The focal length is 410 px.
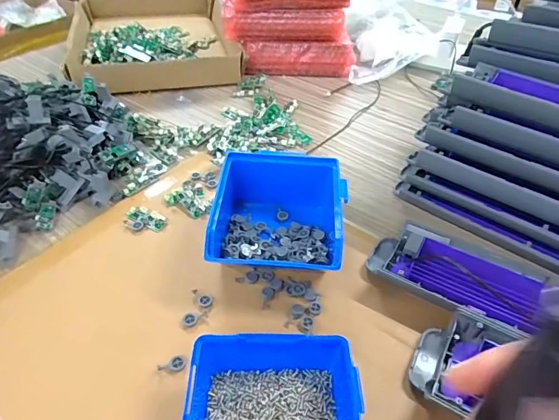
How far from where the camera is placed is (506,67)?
0.427m

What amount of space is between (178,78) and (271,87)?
0.155 m

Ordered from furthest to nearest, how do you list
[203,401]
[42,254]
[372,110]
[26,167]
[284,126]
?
[372,110] → [284,126] → [26,167] → [42,254] → [203,401]

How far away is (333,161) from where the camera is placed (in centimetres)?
41.9

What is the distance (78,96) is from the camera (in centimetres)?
51.7

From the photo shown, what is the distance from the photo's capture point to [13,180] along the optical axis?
43.8 centimetres

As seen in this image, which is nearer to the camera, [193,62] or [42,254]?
[42,254]

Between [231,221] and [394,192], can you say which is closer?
[231,221]

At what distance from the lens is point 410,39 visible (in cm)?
76.4

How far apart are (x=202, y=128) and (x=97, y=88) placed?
0.140 metres

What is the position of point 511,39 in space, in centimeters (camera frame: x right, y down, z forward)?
(23.9, -17.5, 42.0)

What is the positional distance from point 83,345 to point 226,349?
0.197 metres

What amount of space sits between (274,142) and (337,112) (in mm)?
143

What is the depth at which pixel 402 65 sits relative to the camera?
0.731 m

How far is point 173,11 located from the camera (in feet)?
3.556

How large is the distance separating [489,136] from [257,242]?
0.243m

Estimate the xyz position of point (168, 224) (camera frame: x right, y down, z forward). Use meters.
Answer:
(-0.118, 0.015, 0.436)

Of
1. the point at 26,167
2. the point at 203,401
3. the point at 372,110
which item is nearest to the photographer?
the point at 203,401

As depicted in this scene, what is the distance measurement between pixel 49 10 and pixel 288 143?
5.791 ft

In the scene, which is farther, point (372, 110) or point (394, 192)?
point (372, 110)

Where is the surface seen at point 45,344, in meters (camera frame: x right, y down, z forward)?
(-0.220, 0.127, 0.385)

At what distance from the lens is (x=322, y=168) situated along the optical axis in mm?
421

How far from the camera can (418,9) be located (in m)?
0.790
